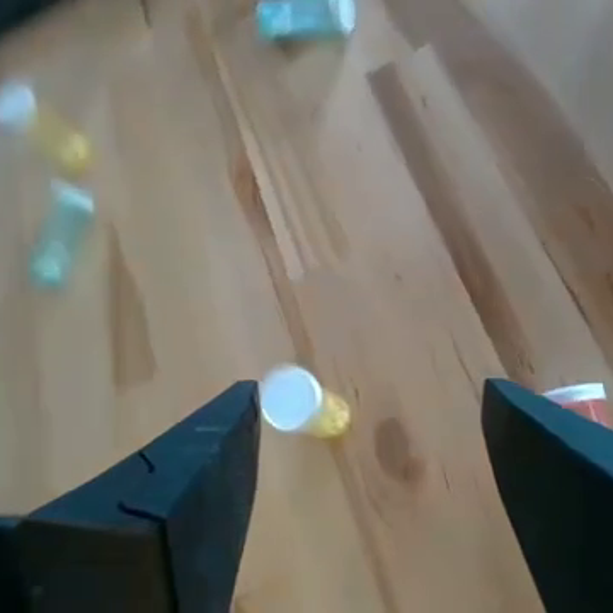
Hey, are your fingertips off to the right of the yellow bottle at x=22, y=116? True or false?

true

which way from the white cap at x=292, y=394 is the gripper in the image, left or right?

right

Considering only down and up in the image, which one brings the gripper closer to the yellow bottle?

up

If the robot picked up the yellow bottle and carried it over to the white cap at x=292, y=394, would it move up or down in the image?

down

